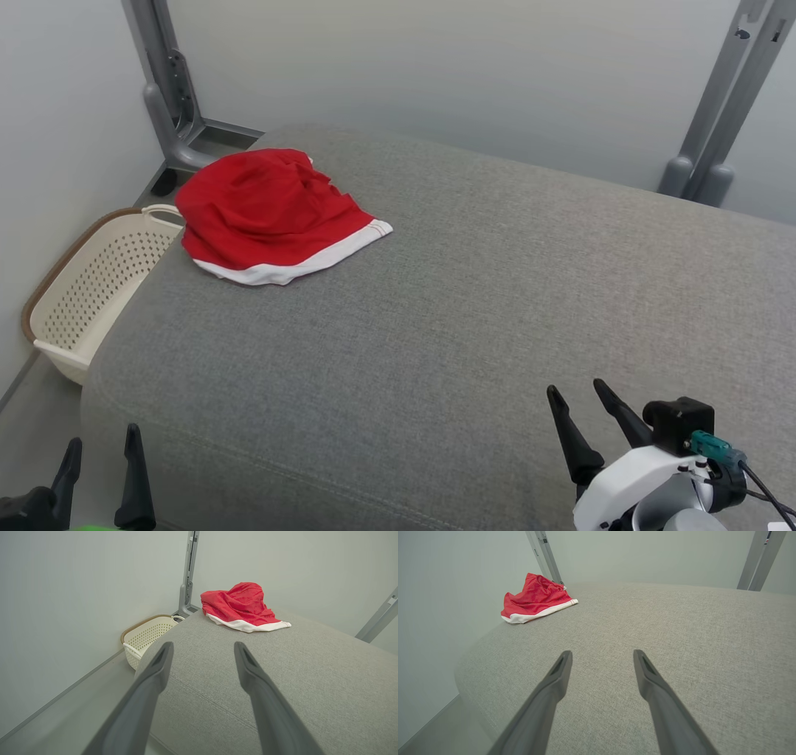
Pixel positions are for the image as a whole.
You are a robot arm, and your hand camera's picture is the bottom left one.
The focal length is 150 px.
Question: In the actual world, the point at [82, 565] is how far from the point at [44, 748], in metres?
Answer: 0.488 metres

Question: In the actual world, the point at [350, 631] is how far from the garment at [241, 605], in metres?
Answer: 0.726 metres

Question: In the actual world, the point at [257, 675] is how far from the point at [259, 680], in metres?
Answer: 0.003 metres

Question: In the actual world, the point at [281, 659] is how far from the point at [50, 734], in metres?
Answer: 0.625 metres

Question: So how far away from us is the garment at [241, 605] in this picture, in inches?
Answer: 15.1 inches

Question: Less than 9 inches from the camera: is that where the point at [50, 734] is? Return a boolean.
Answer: False

